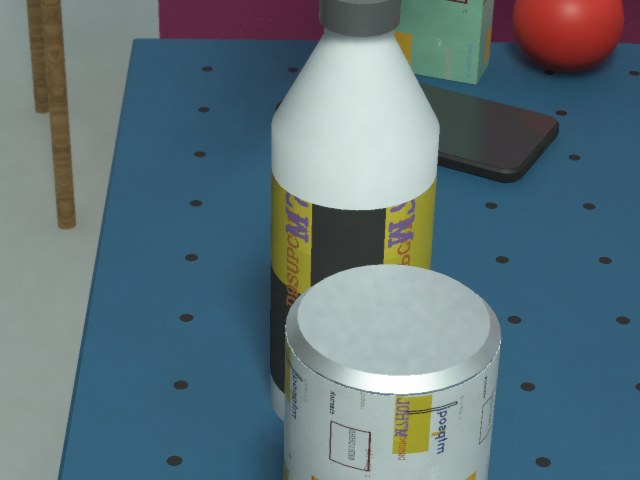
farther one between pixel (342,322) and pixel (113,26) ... Pixel (113,26).
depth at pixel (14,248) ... 8.2 ft.
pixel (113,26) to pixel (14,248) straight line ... 2.6 ft.
